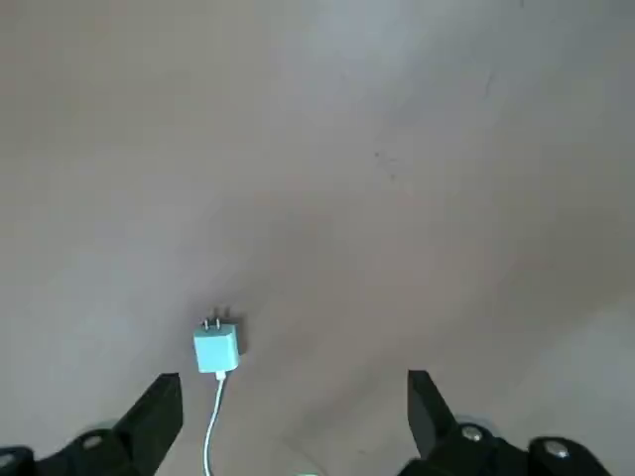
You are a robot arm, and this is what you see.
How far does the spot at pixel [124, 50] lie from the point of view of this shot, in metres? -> About 0.355 metres.
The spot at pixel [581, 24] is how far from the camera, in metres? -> About 0.362 metres.
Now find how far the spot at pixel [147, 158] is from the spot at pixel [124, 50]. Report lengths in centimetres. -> About 10.0 centimetres.
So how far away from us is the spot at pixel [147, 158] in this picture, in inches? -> About 15.0 inches.
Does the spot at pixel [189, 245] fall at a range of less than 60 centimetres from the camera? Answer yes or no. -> Yes.
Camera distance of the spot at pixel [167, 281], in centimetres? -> About 41.4 centimetres.
